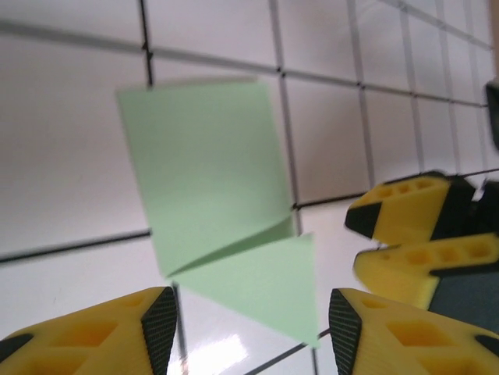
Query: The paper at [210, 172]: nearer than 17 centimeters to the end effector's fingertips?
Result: yes
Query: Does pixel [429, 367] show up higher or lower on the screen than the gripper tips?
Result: lower
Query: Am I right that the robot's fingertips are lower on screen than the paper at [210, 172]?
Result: yes
